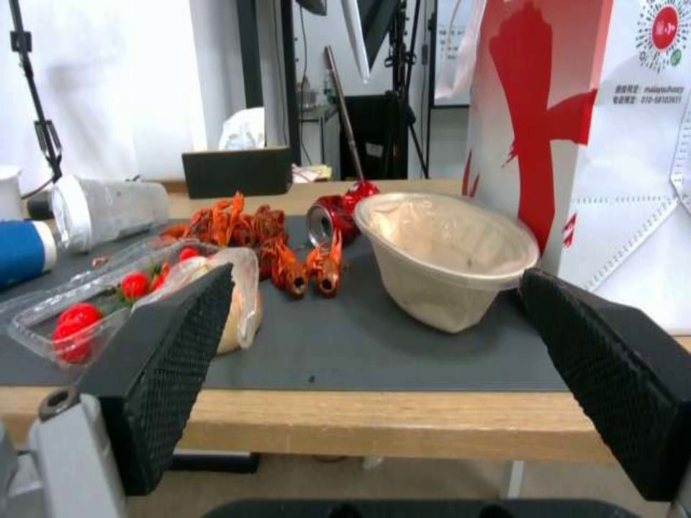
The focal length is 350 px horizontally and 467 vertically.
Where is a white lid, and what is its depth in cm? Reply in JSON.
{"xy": [70, 207], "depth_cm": 49.5}
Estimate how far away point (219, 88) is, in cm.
94.0
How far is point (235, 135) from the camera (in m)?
0.801
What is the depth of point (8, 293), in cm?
43.0
